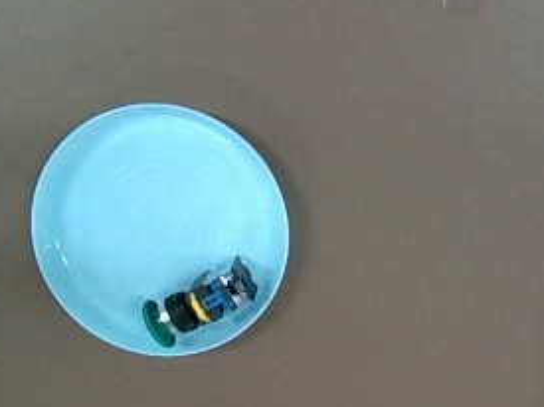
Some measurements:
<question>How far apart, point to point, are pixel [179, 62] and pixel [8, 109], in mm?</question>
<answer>128</answer>
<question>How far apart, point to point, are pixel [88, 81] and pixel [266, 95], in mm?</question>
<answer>126</answer>
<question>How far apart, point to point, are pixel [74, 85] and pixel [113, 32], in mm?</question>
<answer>48</answer>
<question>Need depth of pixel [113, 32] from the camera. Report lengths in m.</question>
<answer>0.558</answer>
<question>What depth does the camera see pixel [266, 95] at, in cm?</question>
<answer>55.2</answer>
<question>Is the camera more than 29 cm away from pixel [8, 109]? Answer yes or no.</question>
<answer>yes</answer>
